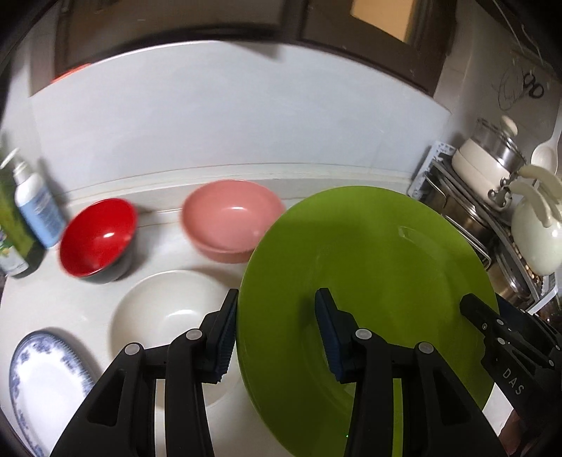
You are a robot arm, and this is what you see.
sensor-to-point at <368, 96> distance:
0.263 m
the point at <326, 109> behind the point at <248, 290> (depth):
0.164 m
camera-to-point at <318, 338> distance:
0.112 m
